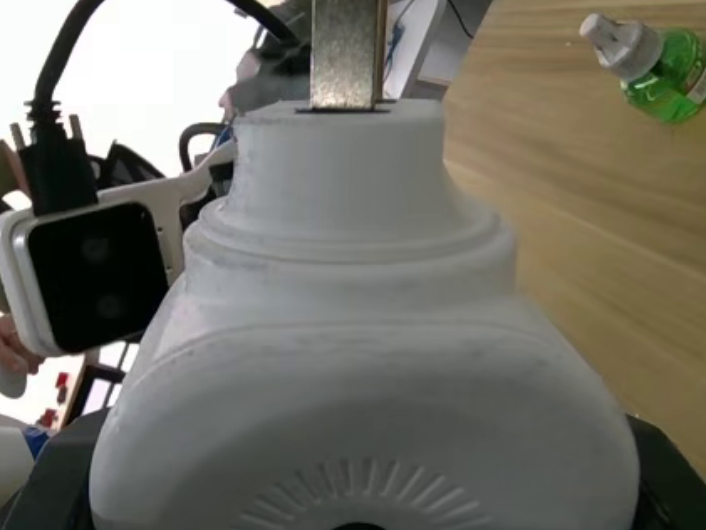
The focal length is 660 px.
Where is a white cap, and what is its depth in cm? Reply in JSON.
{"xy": [628, 47], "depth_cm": 34.4}
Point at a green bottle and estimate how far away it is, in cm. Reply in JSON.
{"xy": [669, 69], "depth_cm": 35.0}
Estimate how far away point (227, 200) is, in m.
0.073
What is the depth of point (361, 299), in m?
0.062
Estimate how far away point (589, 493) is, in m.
0.064
